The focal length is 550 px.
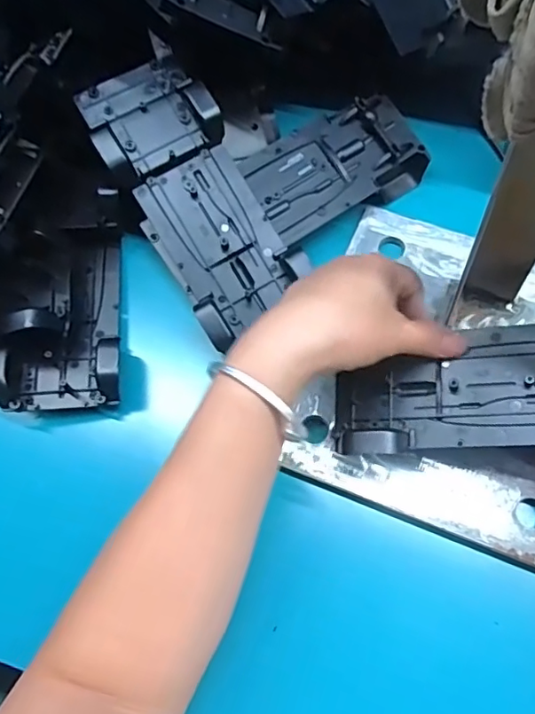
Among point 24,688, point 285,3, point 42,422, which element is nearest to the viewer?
point 24,688

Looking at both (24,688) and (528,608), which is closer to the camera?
(24,688)

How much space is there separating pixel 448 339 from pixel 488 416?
4.7 centimetres

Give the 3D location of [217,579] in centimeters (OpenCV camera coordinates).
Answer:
(-2.3, 10.8, 26.0)

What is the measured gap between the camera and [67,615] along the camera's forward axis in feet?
0.86

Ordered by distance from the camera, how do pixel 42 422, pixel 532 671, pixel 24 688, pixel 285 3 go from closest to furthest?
pixel 24 688, pixel 532 671, pixel 285 3, pixel 42 422

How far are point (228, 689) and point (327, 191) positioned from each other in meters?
0.33

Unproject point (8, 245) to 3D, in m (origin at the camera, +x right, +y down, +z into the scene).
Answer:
(-0.154, -0.065, 0.362)

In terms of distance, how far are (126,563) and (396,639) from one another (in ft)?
0.62

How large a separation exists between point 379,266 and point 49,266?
0.726 ft

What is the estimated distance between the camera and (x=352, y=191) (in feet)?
1.27

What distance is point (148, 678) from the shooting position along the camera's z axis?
0.25 m

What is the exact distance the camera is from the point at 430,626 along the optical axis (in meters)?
0.34

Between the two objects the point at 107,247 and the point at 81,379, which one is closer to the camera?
the point at 81,379

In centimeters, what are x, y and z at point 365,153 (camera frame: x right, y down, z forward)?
(7.0, -13.8, 39.3)

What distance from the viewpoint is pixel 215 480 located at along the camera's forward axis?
25.6cm

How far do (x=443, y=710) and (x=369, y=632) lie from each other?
0.207 feet

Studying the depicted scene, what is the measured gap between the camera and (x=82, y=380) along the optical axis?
369mm

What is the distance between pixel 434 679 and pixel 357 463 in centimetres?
14.9

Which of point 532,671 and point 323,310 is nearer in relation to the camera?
point 323,310

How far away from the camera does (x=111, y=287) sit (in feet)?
1.31

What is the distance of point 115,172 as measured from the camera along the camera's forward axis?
378 mm

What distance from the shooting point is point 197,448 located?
26.1 centimetres
